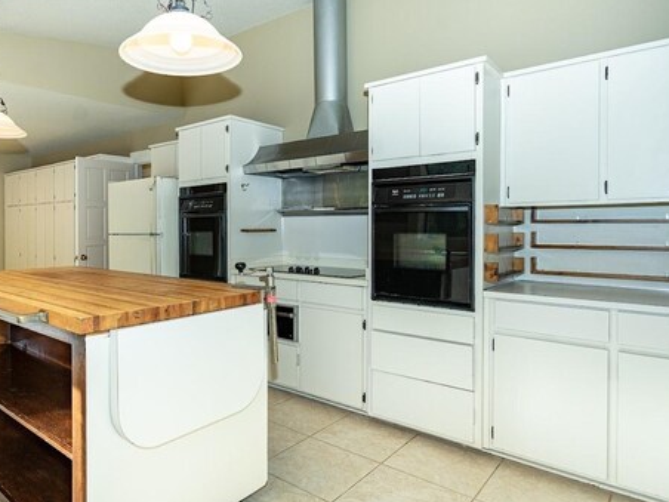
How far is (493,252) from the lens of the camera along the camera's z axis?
2869 mm

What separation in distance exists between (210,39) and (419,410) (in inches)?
94.8

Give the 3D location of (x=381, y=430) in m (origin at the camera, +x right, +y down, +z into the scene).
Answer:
(0.29, 1.18, 3.13)

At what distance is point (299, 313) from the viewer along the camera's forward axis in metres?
3.56

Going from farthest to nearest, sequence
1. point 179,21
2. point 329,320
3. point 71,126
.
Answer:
point 71,126, point 329,320, point 179,21

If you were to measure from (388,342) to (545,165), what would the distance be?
1.42 metres

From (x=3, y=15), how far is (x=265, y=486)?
4362 mm

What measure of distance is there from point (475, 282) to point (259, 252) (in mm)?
2069

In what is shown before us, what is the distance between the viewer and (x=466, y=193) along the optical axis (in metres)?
2.78

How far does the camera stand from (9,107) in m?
4.87

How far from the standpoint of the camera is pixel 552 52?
3.17 metres

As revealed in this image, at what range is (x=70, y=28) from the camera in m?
4.26

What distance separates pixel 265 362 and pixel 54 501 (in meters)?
1.11

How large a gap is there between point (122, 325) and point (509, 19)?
3.18 metres

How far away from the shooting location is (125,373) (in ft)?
5.00

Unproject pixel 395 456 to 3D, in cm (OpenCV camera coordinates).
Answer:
(35, 120, 277)

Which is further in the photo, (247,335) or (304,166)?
(304,166)

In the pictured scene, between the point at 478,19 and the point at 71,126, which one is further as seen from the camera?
the point at 71,126

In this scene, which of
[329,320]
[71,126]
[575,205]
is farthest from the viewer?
[71,126]

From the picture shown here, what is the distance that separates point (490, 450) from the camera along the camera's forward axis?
278 centimetres

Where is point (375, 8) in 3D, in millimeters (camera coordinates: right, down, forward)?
(316, -1980, 3902)

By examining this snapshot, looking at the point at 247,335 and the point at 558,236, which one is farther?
the point at 558,236

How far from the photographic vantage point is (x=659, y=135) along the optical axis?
2583mm
